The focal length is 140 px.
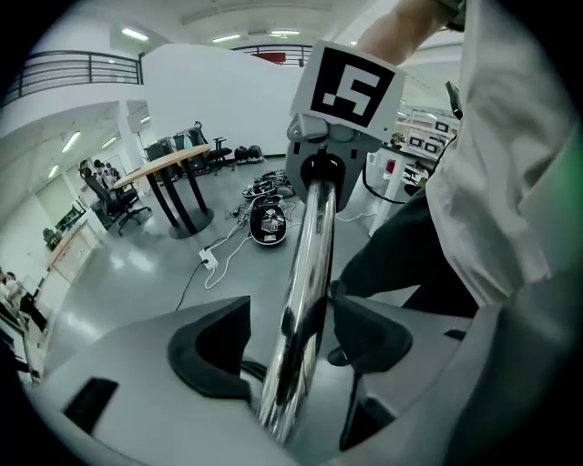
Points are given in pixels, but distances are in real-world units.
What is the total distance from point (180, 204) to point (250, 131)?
285.6 centimetres

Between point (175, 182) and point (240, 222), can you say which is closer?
point (240, 222)

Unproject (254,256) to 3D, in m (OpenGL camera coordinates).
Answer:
(-0.289, -0.212, -1.058)

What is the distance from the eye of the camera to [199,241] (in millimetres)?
1186

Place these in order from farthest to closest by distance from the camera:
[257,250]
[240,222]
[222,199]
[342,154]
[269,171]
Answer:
[269,171] → [222,199] → [240,222] → [257,250] → [342,154]

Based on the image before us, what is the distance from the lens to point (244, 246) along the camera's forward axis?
1.140 m

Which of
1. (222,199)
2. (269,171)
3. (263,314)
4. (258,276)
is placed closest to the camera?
(263,314)

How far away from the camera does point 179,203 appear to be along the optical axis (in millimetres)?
1036

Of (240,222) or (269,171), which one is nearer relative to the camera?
(240,222)

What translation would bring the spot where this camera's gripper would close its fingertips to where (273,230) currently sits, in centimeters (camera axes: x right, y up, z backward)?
(-14.8, 4.4, -98.9)

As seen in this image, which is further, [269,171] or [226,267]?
[269,171]

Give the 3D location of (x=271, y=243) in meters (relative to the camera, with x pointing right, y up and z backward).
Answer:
(-0.155, -0.107, -1.045)

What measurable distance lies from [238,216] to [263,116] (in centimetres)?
287.3

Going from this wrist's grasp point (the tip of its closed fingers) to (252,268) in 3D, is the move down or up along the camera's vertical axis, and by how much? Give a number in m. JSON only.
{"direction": "down", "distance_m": 0.233}

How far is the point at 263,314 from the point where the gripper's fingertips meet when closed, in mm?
785

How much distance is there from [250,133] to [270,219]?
119.18 inches

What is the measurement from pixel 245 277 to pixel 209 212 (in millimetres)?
1078

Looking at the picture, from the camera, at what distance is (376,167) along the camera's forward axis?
3.002 meters

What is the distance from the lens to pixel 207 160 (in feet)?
8.569

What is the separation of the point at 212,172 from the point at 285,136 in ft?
6.587

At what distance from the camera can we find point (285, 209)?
152.0cm

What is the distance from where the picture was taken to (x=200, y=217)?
1484mm

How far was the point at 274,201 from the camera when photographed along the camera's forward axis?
159.9 cm

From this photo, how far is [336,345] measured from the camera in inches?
23.11

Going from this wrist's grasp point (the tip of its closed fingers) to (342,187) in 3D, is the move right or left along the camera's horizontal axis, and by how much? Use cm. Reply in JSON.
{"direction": "right", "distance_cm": 6.2}

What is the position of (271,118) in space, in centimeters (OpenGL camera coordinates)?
(-48.8, 269.4, -279.5)

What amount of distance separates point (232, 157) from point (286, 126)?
158.2 cm
